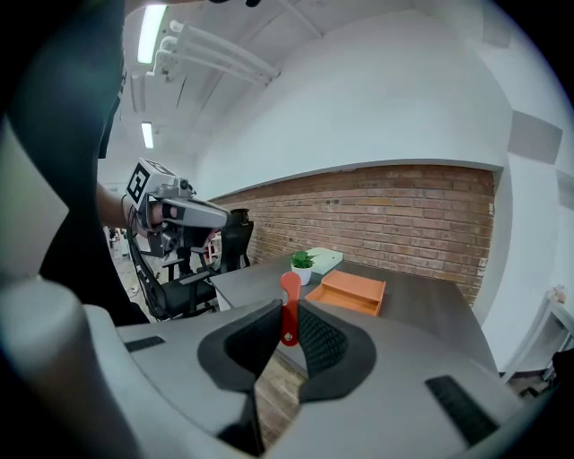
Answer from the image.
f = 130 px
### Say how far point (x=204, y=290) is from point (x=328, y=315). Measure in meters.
around 1.333 m

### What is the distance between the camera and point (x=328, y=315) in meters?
around 0.078 m

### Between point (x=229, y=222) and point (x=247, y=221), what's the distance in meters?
around 1.310 m

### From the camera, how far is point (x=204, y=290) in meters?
around 1.047 m

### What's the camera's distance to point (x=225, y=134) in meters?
around 2.102 m

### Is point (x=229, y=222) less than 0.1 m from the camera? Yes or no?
no

